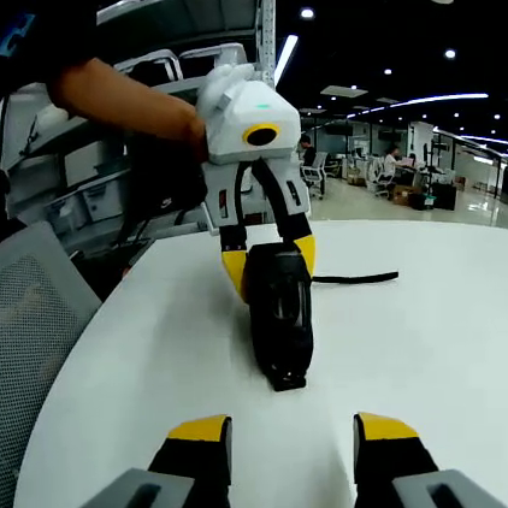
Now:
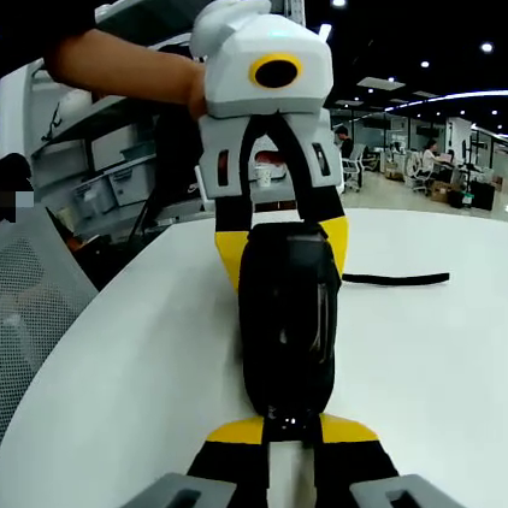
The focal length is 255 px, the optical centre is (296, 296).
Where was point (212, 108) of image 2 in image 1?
[213, 158]
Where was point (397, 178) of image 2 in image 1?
[360, 184]
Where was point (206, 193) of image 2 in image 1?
[212, 223]
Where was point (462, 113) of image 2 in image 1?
[424, 117]
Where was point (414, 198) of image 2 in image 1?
[377, 202]
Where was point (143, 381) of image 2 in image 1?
[166, 365]
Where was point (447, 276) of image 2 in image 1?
[398, 273]
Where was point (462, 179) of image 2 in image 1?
[424, 182]
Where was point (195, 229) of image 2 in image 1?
[179, 244]
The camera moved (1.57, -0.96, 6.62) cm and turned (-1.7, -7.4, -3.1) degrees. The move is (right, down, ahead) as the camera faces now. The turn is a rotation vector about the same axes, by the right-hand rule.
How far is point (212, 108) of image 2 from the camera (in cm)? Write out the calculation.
Match in image 1: (213, 158)
Lens distortion: too large to triangulate
Depth ≈ 11.9 cm
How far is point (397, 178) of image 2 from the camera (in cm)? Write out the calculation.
Match in image 1: (360, 184)
Lens distortion: too large to triangulate
Depth ≈ 507.1 cm
